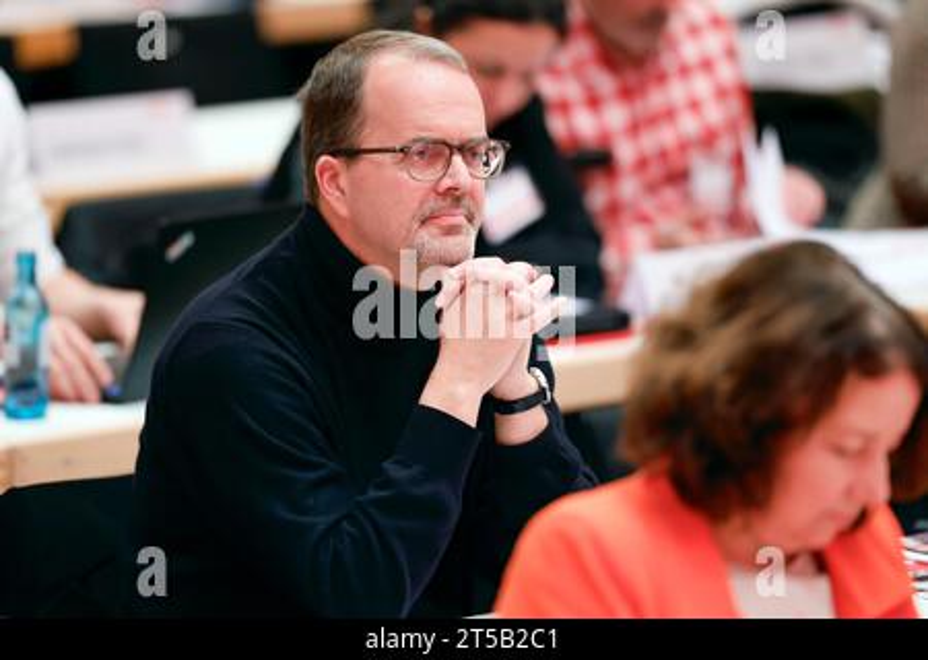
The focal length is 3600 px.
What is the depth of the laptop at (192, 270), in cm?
541.6
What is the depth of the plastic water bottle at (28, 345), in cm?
565.3
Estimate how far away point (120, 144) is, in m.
8.56
